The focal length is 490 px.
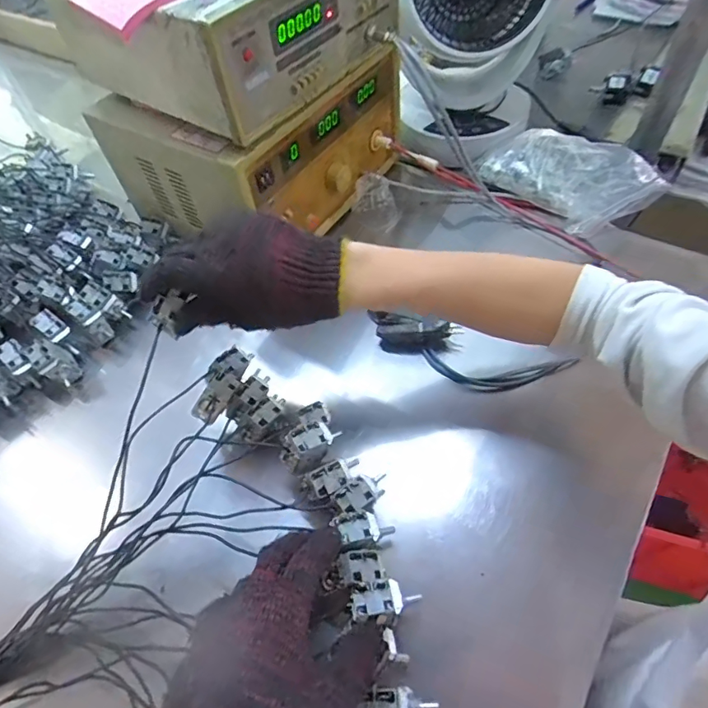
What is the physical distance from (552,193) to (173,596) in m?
0.643

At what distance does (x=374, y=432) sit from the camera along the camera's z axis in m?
0.509

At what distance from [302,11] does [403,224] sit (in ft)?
0.910

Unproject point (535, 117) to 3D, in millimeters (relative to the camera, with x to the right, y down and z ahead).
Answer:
(271, -354, 726)

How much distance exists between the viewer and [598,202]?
624mm

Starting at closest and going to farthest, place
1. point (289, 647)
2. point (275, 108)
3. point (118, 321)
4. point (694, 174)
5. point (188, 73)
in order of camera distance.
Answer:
point (289, 647), point (188, 73), point (275, 108), point (118, 321), point (694, 174)

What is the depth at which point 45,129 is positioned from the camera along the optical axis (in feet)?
5.755

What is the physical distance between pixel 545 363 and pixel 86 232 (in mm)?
593

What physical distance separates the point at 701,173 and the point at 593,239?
0.380 m

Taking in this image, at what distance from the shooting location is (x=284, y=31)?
1.460 feet

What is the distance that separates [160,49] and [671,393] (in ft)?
1.650

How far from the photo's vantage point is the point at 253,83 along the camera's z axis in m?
0.446

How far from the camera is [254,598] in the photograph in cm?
30.7

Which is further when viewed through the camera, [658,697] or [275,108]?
[275,108]

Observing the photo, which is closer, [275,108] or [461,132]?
[275,108]

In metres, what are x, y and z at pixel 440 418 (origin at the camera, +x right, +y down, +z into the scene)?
(0.092, 0.069, 0.516)

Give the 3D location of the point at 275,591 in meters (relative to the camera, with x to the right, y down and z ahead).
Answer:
(-0.050, 0.150, 0.307)

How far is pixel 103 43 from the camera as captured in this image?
48.3cm

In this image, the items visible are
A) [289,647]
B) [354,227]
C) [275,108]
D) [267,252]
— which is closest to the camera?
[289,647]

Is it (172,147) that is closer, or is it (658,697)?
(658,697)

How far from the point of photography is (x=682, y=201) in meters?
0.794

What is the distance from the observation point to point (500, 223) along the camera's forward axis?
65.4 cm

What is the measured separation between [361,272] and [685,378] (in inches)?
9.11
